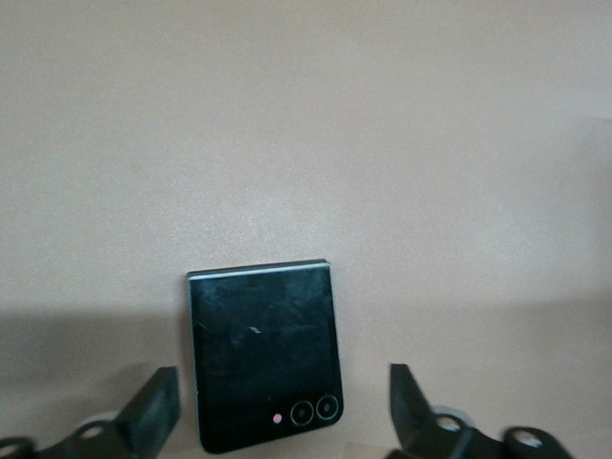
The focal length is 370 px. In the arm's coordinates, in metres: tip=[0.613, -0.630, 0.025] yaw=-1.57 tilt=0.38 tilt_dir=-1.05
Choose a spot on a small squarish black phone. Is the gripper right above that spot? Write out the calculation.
Small squarish black phone: pixel (264, 353)
Spot straight below the gripper: (276, 365)
Offset right in the picture ≈ -0.006 m
Offset up in the picture ≈ 0.006 m
Picture right, in the arm's axes = (cos(yaw), sin(yaw)) = (cos(-1.57), sin(-1.57)) = (0.001, -1.000)
Picture up, in the arm's axes = (-sin(yaw), cos(yaw)) = (1.000, 0.001)
Move = offset right × picture right + offset up × picture up = -0.006 × (0.001, -1.000) + 0.006 × (1.000, 0.001) = (0.006, 0.006) m
Target = tip + move = (0.613, -0.630) + (0.006, 0.006) = (0.619, -0.624) m
Length of the move = √(0.006² + 0.006²) = 0.008 m
Lined up (within 0.02 m)? 0.008 < 0.02, so yes
